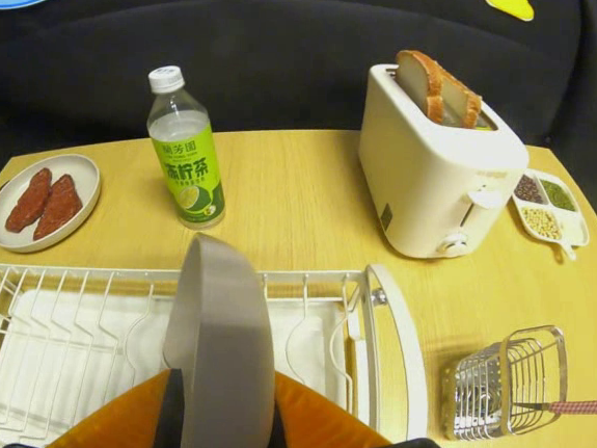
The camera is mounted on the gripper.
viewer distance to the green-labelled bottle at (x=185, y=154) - 30.2 centimetres
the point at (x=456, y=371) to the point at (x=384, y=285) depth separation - 3.5 centimetres
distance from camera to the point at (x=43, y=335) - 26.9 centimetres
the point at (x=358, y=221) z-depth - 41.8 centimetres
